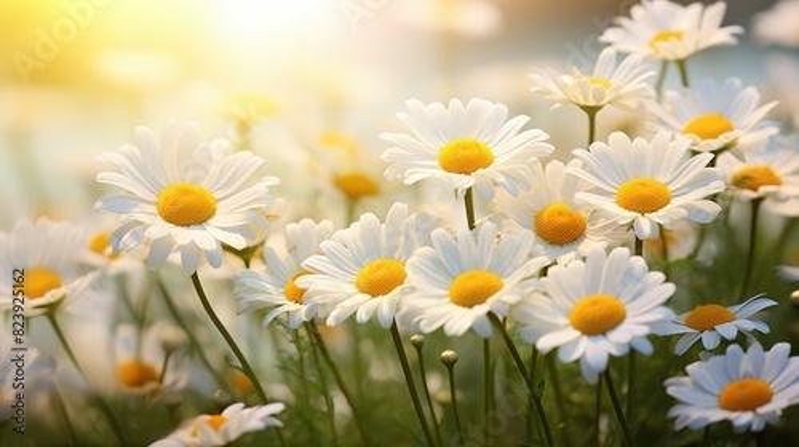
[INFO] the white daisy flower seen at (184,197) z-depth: 0.431 metres
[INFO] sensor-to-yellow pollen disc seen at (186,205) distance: 0.429 metres
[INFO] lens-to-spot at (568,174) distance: 0.442 metres
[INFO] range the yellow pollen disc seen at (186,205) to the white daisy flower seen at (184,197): 0.003 metres
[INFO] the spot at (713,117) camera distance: 0.474 metres
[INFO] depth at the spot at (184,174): 0.442 metres
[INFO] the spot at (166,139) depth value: 0.443 metres
